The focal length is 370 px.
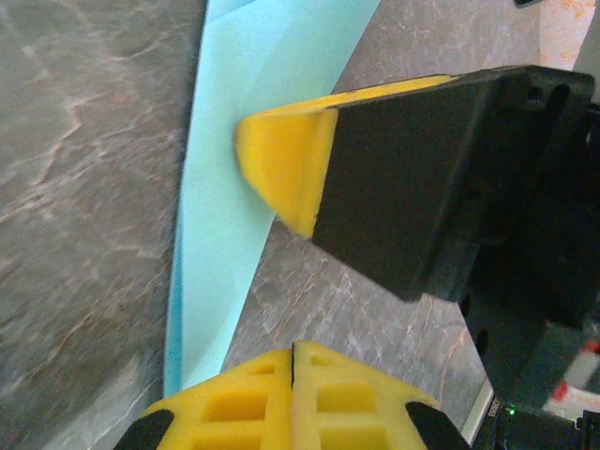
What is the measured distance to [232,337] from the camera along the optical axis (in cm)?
12.1

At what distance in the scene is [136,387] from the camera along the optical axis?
9.7 cm

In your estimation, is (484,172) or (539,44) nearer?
(484,172)

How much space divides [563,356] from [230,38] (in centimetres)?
11.6

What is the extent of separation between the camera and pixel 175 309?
10.4 cm

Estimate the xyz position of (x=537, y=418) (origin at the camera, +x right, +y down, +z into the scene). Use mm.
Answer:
(240, 191, 363)

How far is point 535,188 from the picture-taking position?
0.086 m

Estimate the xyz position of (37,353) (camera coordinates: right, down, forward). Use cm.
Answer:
(-5.6, 2.8, 8.0)

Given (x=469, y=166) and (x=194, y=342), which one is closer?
(x=469, y=166)

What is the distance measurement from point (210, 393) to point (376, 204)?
5.5 centimetres

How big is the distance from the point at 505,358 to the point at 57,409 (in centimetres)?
10.2

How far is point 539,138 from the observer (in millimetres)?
84

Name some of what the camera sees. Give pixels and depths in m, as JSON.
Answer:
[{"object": "paper strip", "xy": [212, 150], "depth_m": 0.109}]

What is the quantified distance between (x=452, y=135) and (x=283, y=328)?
9.1cm

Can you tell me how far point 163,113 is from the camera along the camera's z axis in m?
0.098

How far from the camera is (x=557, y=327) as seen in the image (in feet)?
0.231

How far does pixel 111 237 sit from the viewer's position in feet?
0.296
